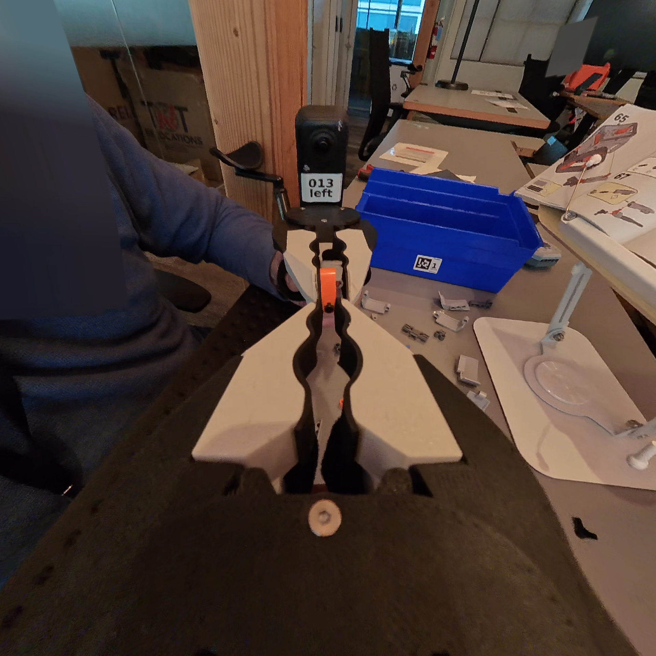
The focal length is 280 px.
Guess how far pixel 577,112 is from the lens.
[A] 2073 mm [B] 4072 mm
[B]
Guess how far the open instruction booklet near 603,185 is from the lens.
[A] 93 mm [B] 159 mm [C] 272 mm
[C]
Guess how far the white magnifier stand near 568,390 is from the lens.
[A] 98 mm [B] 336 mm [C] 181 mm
[B]
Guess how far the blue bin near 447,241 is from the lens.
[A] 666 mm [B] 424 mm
[B]
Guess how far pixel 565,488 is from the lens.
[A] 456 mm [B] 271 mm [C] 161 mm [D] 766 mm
[B]
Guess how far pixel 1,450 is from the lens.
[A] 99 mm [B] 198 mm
[B]
